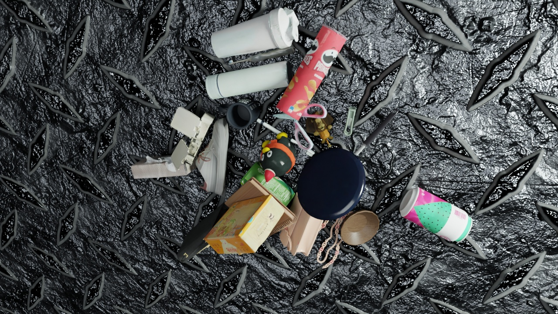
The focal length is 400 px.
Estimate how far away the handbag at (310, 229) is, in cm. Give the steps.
Edge pixels: (281, 230), (338, 252)
Real size across the view ≈ 18.1 cm
Apparent size = sqrt((338 - 281)^2 + (252 - 230)^2) = 61 px
Depth = focal length * real size / apparent size = 400 * 18.1 / 61 = 118.7 cm
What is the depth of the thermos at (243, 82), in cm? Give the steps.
Edge pixels: (205, 88), (292, 72)
Real size across the view ≈ 23.3 cm
Apparent size = sqrt((292 - 205)^2 + (88 - 72)^2) = 88 px
Depth = focal length * real size / apparent size = 400 * 23.3 / 88 = 105.9 cm
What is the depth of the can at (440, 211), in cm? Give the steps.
Edge pixels: (403, 198), (469, 232)
Real size across the view ≈ 19.4 cm
Apparent size = sqrt((469 - 403)^2 + (232 - 198)^2) = 74 px
Depth = focal length * real size / apparent size = 400 * 19.4 / 74 = 104.9 cm
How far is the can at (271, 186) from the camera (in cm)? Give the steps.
Edge pixels: (247, 171), (289, 203)
Real size across the view ≈ 15.1 cm
Apparent size = sqrt((289 - 247)^2 + (203 - 171)^2) = 53 px
Depth = focal length * real size / apparent size = 400 * 15.1 / 53 = 114.0 cm
